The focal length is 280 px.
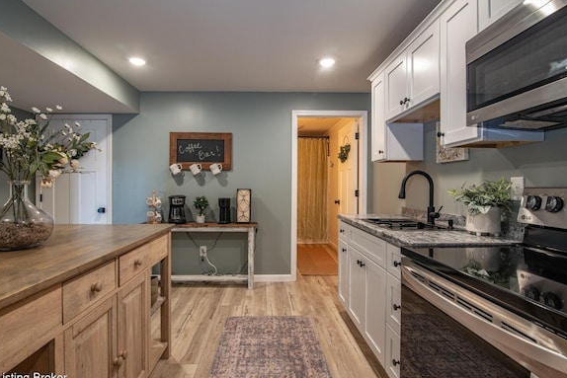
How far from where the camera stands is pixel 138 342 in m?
1.44

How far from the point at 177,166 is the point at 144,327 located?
87.9 inches

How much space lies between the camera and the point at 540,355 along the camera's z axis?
74 centimetres

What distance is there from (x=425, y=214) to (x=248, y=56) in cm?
206

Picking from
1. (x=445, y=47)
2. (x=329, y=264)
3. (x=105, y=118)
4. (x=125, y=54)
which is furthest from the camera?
(x=329, y=264)

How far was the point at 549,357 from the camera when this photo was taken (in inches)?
28.3

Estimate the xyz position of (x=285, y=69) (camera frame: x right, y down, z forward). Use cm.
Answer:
(2, -120, 284)

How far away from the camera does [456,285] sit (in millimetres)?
1047

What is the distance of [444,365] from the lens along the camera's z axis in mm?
1090

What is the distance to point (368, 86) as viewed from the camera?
11.1ft

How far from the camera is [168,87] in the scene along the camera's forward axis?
3.33 meters

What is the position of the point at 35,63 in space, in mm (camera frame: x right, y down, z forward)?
(-1835, -926, 2007)

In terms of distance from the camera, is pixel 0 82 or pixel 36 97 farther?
pixel 36 97

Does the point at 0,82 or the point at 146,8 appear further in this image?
the point at 0,82

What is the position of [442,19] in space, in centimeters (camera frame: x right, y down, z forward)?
(90, -97, 165)

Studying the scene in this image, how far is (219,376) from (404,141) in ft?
7.25

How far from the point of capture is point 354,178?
3.88 m

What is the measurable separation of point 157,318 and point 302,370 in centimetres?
137

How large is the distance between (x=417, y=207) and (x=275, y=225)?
1.66 m

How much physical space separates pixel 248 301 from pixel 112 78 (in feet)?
8.81

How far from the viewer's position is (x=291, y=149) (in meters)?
3.56

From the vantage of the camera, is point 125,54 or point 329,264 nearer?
point 125,54

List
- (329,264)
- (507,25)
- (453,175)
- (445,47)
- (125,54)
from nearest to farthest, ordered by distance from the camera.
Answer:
(507,25) → (445,47) → (453,175) → (125,54) → (329,264)
